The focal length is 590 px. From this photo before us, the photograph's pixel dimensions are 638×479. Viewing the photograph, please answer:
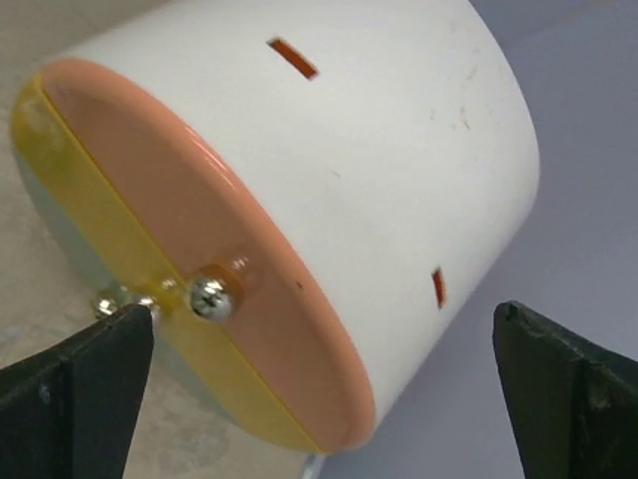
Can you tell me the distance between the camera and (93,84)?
21.4 cm

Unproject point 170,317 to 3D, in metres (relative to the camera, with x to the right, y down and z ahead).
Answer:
(-0.076, 0.040, 0.300)

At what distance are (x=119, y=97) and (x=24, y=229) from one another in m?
0.223

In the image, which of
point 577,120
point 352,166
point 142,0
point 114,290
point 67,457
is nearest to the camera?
point 67,457

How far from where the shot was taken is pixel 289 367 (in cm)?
25.4

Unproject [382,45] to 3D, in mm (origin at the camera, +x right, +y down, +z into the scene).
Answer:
(27, -82, 249)

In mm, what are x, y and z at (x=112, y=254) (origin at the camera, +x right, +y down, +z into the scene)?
(-107, 8, 303)

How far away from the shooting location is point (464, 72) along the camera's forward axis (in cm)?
26.7

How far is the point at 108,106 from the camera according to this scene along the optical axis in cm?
21.4

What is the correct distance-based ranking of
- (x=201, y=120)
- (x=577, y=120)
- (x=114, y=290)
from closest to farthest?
(x=201, y=120)
(x=114, y=290)
(x=577, y=120)

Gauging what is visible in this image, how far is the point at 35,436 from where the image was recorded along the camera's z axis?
0.090 m

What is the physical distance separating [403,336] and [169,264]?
109 millimetres

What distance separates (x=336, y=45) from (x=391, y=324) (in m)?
0.115

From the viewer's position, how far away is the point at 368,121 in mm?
234

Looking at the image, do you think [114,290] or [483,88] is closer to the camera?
[483,88]

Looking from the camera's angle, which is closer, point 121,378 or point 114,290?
point 121,378

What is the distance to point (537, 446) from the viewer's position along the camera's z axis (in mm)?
118

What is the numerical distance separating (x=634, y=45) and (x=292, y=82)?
425mm

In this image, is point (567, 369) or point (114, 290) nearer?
point (567, 369)

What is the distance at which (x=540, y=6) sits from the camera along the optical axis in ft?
2.025

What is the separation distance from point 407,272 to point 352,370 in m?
0.046

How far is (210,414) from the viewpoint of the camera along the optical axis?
1.453 ft

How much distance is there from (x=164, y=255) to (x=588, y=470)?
204 mm
